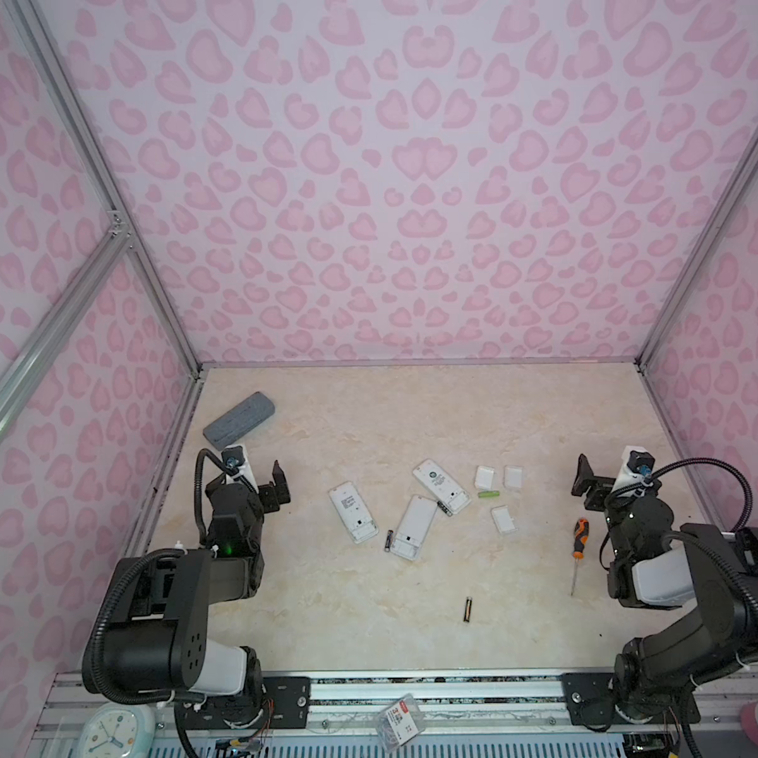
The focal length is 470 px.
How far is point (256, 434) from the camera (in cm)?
109.0
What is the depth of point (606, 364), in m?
1.24
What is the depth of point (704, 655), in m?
0.53
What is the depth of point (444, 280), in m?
1.08
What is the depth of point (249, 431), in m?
1.08
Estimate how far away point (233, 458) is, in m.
0.78
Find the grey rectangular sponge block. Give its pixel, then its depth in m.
(252, 412), 1.089 m
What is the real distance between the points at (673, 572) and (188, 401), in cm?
108.4
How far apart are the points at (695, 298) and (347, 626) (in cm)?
102.3
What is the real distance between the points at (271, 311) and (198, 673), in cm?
83.9
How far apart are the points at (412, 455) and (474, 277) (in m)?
0.43
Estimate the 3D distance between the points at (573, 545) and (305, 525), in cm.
52.6
